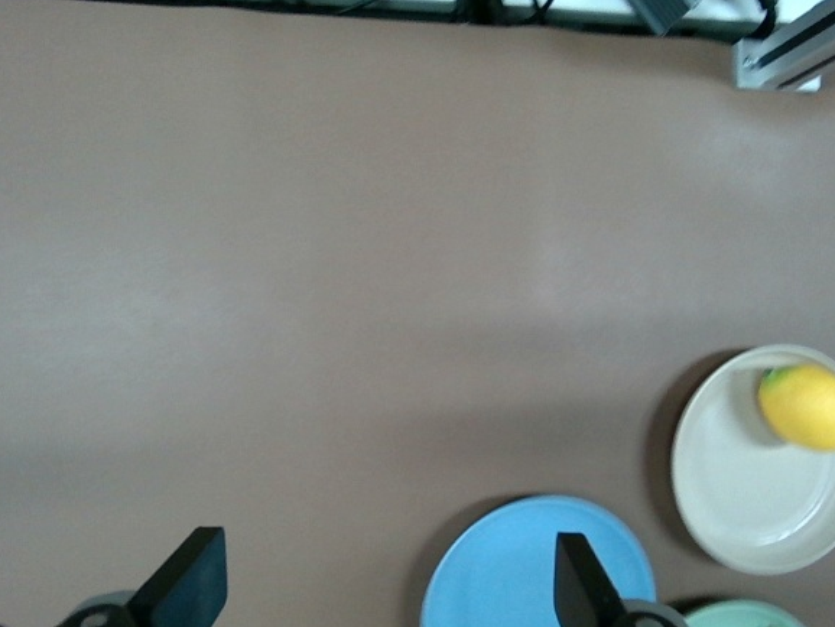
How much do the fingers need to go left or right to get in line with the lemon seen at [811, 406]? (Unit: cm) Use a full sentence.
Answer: Taken left-right from the claw, the lemon seen at [811, 406] is located 32 cm right.
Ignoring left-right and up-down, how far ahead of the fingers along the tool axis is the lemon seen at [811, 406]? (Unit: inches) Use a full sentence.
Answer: Measured along the approach axis, the fingertips are short of the lemon seen at [811, 406] by 11 in.
